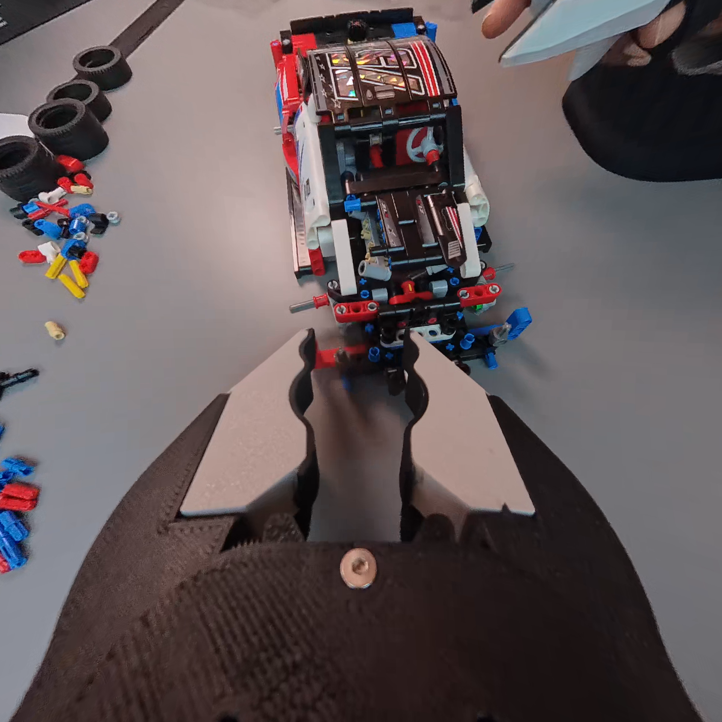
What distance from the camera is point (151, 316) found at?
188mm

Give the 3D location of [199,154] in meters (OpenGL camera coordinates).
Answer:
(-0.130, 0.166, -0.243)

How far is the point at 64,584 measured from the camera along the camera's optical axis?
0.136m

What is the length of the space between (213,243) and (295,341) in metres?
0.138

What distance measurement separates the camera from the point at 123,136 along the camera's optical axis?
0.252 m

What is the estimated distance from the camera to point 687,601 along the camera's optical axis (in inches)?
5.09

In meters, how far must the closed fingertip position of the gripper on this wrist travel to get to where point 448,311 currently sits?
0.046

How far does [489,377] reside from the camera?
0.169m

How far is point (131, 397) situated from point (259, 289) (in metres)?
0.095

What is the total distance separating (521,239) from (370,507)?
19.3 cm

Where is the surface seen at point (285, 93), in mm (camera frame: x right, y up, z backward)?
(-47, 165, -187)

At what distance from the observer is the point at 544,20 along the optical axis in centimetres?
13.1

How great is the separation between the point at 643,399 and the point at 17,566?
31.5cm

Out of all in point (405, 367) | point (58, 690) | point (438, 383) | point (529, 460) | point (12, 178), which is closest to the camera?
point (58, 690)

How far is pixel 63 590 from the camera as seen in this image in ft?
0.443

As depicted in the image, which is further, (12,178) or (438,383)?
(12,178)

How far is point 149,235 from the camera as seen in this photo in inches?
8.36

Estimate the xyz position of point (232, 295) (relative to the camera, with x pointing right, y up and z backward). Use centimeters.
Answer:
(-8.2, 4.2, -19.3)

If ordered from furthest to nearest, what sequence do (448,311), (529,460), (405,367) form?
(448,311) > (405,367) > (529,460)

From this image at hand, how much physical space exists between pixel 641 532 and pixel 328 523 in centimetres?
14.4

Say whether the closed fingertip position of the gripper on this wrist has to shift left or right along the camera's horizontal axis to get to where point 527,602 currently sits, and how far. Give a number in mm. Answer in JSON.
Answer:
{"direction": "right", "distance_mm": 25}

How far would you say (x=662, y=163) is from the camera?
21.1 centimetres

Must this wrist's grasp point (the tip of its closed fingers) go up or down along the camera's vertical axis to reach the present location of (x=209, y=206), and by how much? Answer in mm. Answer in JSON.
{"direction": "up", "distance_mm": 98}

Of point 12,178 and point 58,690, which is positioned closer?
point 58,690

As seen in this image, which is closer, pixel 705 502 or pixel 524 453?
pixel 524 453

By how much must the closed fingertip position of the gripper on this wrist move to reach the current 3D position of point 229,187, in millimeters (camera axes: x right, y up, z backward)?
(-99, 116, -76)

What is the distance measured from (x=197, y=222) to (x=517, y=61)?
0.683ft
